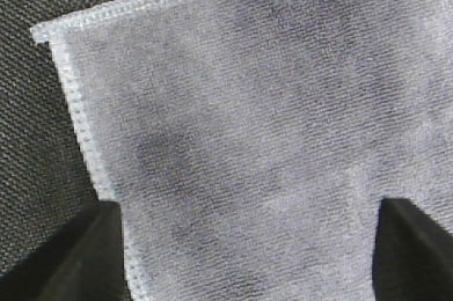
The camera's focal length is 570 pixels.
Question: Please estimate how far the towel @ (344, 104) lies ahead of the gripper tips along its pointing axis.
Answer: 8.1 cm.

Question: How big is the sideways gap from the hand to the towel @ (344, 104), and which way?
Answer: 3.5 cm to the right.

